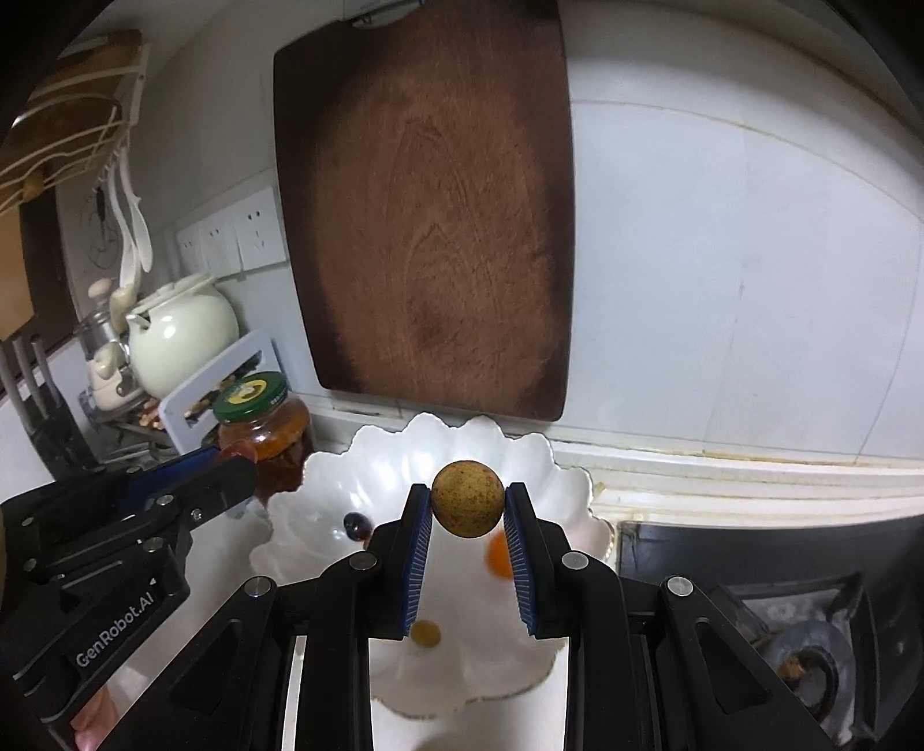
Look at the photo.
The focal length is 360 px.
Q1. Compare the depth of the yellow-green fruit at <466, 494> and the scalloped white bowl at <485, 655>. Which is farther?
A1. The more distant is the scalloped white bowl.

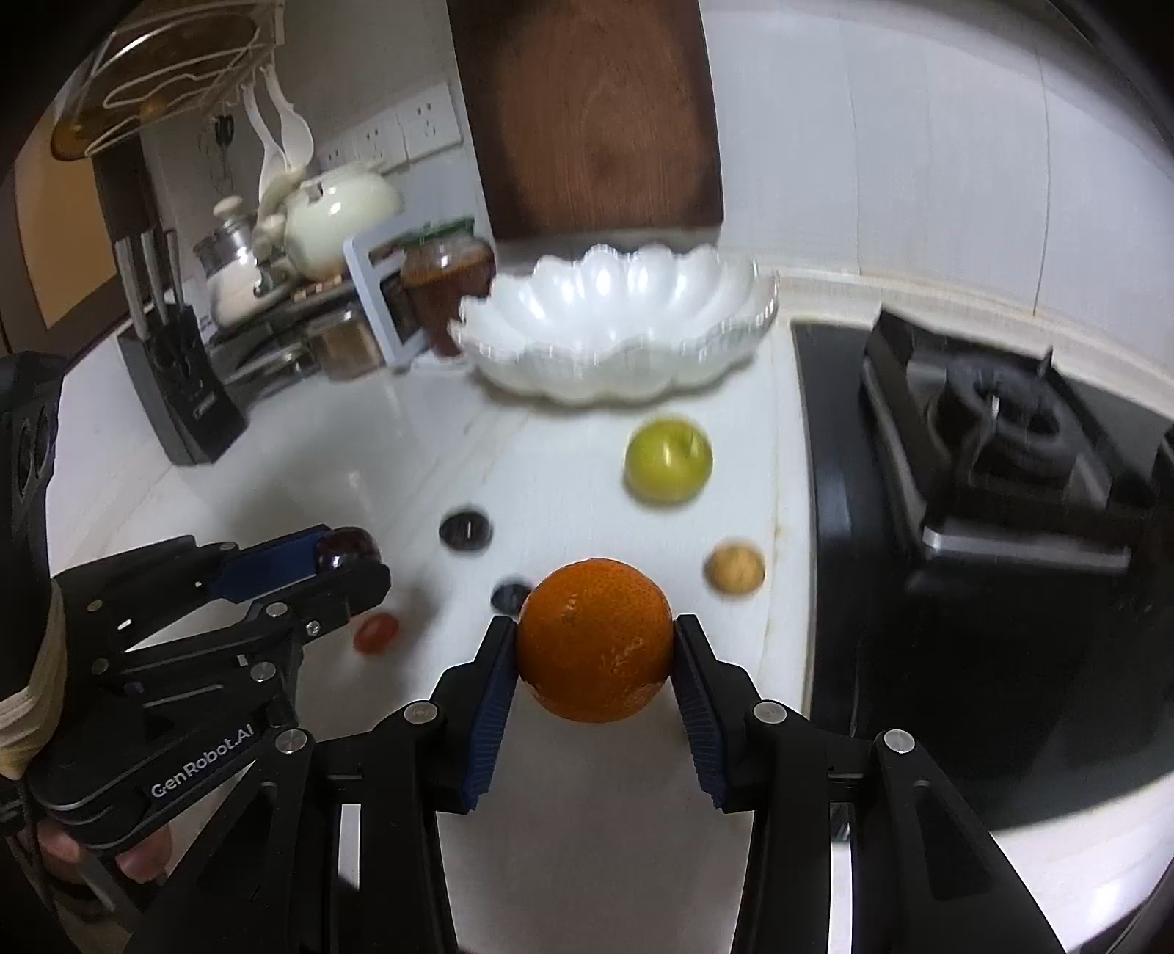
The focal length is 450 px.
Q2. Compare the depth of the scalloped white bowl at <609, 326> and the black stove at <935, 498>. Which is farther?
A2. The more distant is the scalloped white bowl.

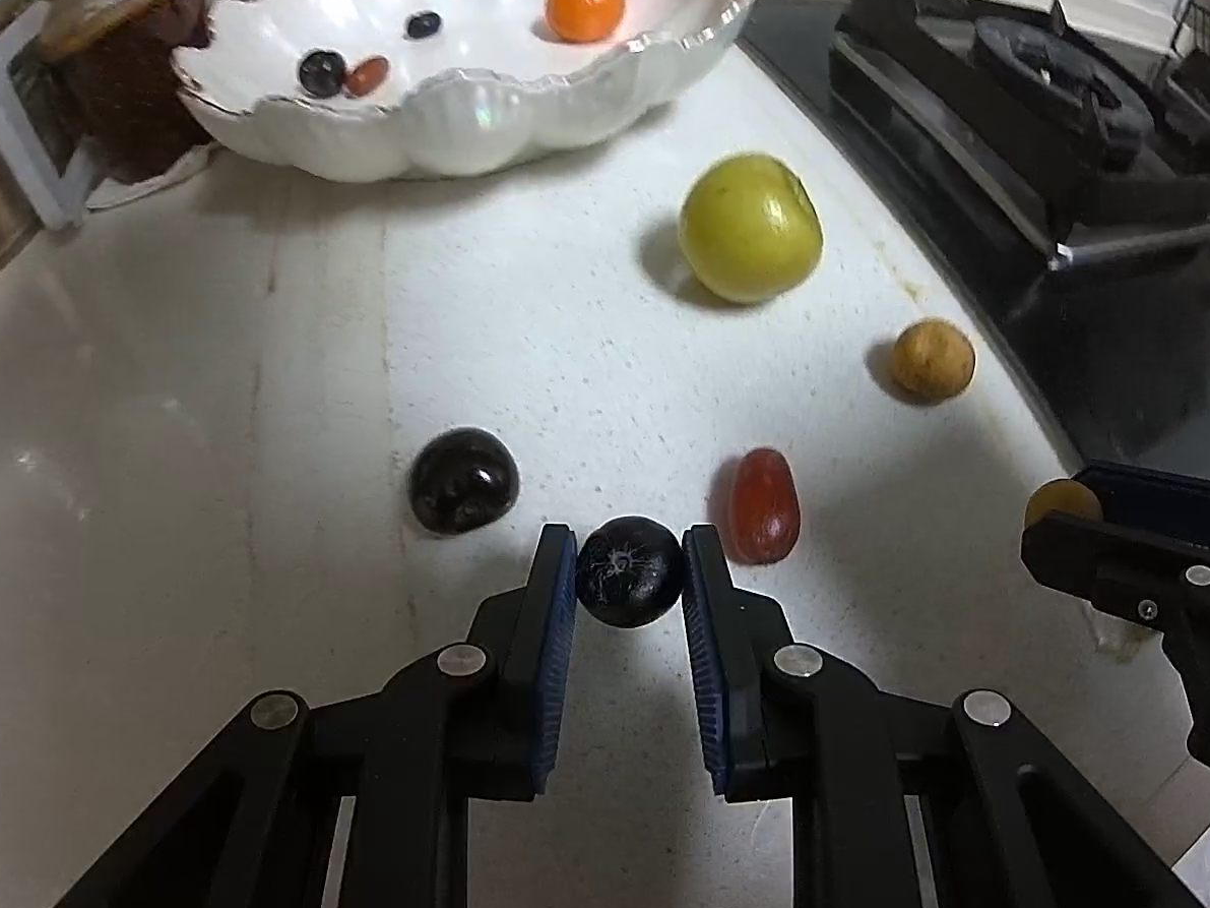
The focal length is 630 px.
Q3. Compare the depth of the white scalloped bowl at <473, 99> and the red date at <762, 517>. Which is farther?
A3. The more distant is the white scalloped bowl.

